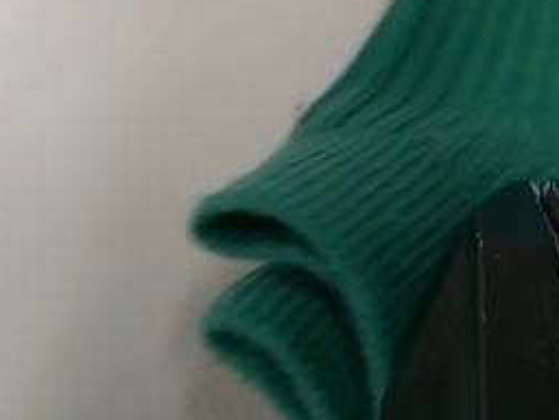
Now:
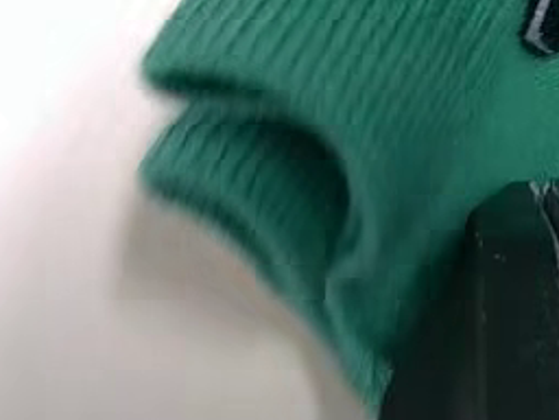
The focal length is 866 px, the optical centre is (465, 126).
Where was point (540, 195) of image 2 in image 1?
on the gripper
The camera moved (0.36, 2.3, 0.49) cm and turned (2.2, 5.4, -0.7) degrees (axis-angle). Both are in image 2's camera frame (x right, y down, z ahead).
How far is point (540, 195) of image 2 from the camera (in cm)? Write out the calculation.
Same point in image 1: it moves with the camera, so can't triangulate
Depth by eye: about 8.4 cm
